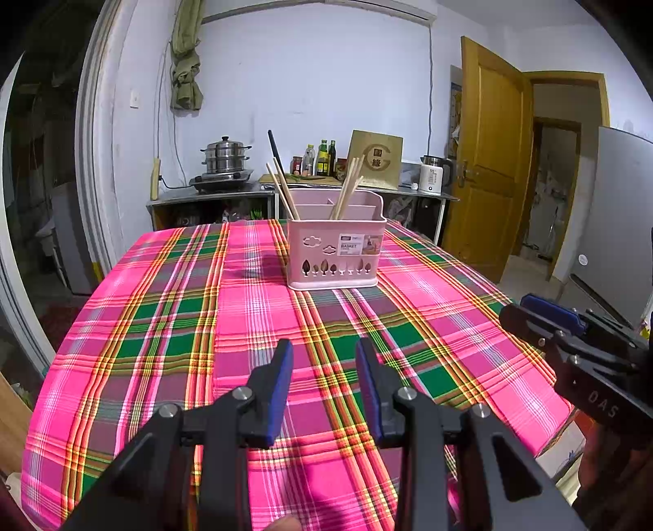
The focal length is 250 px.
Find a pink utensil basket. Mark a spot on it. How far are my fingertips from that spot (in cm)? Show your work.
Where the fingertips would meet: pixel (322, 346), depth ≈ 13.1 cm
Pink utensil basket: pixel (332, 253), depth ≈ 36.6 cm
Forward = object depth − fingertip depth = 36.6 − 13.1 = 23.5 cm
Right of the fingertips ≈ 1.3 cm
Down from the fingertips ≈ -7.4 cm
Straight-line distance = √(forward² + right² + down²) = √(23.5² + 1.3² + (-7.4)²) = 24.7 cm
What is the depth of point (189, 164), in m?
1.453
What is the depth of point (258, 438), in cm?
6.0
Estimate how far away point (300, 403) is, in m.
0.212
